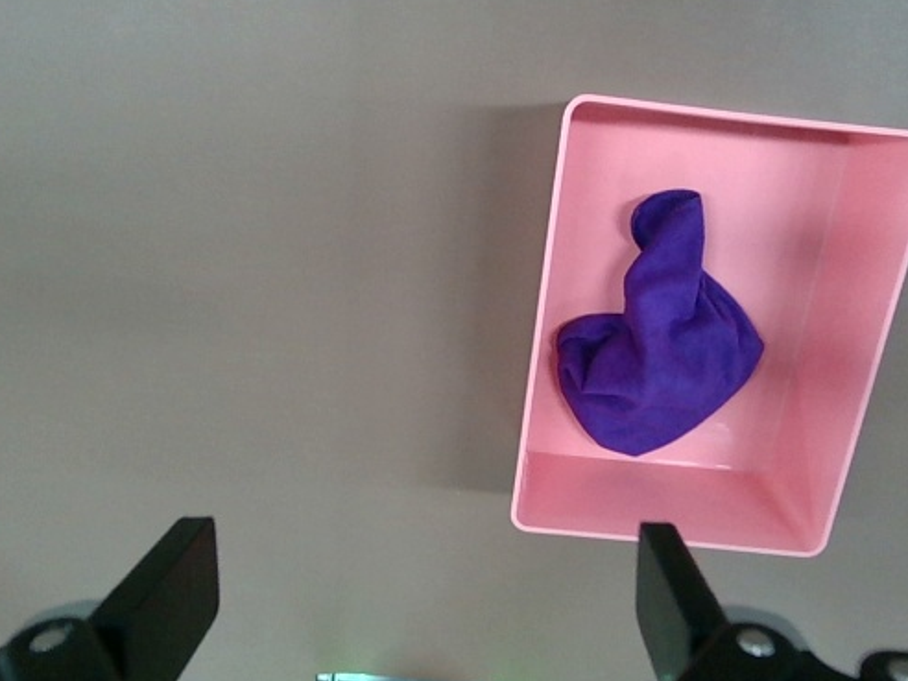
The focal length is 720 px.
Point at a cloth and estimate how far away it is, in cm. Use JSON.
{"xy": [665, 357], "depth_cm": 56.3}
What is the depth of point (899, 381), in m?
0.609
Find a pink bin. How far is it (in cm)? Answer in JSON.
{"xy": [700, 506], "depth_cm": 58.8}
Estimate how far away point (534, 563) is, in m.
0.671
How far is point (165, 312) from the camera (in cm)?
59.9
